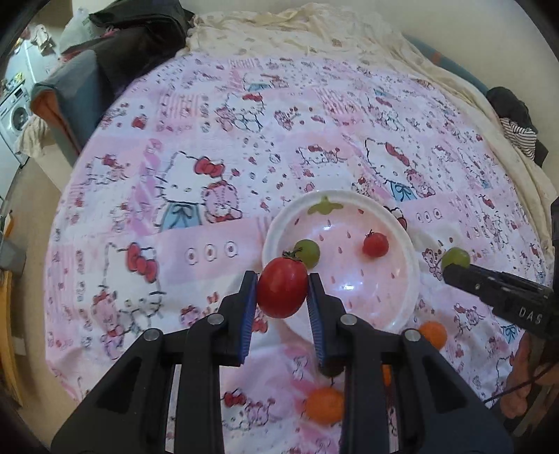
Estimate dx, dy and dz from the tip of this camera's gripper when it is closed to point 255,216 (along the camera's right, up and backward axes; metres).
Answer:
(-0.029, 0.044, -0.115)

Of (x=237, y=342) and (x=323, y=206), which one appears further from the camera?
(x=323, y=206)

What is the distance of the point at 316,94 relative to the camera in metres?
0.41

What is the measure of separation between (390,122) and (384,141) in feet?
0.32

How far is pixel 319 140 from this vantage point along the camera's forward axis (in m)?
0.34

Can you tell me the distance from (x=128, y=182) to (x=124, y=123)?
0.398 feet

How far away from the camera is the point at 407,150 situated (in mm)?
350

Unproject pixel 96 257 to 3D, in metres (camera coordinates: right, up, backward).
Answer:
(-0.213, -0.038, -0.179)

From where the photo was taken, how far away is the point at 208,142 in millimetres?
300

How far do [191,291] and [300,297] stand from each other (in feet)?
0.48

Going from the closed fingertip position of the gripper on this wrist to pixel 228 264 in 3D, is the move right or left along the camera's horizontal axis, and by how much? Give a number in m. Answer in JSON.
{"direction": "left", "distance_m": 0.056}

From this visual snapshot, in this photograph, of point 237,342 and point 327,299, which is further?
point 327,299

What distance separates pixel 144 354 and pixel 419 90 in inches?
37.12

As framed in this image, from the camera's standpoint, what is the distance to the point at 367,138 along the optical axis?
0.35 metres

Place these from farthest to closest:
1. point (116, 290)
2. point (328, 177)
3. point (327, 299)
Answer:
point (328, 177) → point (116, 290) → point (327, 299)

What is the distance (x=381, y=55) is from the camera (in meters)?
0.74

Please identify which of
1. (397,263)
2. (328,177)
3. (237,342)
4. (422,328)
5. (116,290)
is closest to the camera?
(237,342)

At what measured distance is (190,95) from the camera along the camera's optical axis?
349mm

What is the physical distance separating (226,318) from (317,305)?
0.04 meters

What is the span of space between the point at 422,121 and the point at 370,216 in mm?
396

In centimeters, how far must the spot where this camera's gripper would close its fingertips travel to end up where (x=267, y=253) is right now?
8.9

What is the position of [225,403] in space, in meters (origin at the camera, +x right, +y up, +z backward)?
(-0.052, -0.168, -0.145)

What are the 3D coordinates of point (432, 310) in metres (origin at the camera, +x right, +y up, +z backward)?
(0.197, -0.113, -0.212)

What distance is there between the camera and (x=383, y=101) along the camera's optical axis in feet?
1.44

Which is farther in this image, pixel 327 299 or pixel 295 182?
pixel 295 182

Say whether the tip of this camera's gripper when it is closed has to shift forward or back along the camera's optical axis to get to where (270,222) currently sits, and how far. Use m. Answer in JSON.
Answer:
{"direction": "forward", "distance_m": 0.115}

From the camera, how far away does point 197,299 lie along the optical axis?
20.6 cm
